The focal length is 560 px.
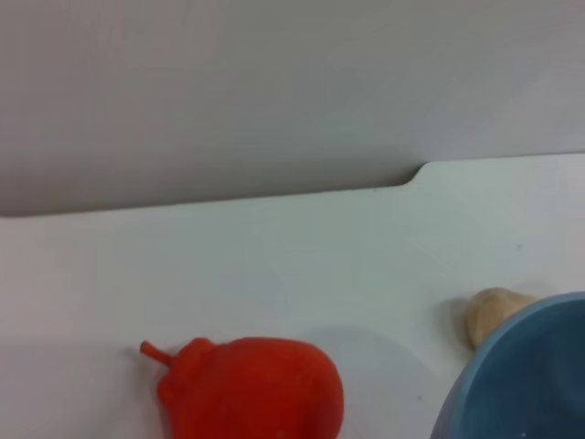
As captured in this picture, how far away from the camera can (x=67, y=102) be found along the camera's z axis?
29.1 cm

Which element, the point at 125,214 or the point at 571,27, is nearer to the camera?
the point at 125,214

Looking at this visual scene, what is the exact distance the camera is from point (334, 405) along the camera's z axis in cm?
25.5

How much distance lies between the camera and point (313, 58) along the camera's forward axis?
33.5cm

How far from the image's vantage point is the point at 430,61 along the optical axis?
0.383 metres

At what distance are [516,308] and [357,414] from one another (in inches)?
5.09

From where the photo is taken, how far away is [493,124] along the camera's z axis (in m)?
0.496

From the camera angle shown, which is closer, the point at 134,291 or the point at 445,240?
the point at 134,291

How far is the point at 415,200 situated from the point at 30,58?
31.2 centimetres

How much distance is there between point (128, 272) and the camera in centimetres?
31.9

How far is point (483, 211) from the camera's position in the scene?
19.51 inches

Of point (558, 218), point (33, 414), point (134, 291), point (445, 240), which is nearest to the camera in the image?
point (33, 414)

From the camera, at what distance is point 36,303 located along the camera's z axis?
28.7cm

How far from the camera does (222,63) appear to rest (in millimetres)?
310

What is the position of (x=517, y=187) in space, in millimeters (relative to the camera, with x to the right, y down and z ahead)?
(224, -33, 543)

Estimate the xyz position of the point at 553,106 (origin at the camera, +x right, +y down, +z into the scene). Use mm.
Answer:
(243, -105, 513)

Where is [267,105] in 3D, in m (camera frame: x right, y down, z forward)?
(-0.012, -0.074, 0.353)

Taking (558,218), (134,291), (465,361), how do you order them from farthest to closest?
(558,218) → (465,361) → (134,291)

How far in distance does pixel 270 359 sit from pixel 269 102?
17.0cm

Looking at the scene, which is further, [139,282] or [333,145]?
[333,145]

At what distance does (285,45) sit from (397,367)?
0.680ft

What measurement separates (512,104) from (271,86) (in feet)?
0.804

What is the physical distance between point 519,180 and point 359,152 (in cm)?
20.4
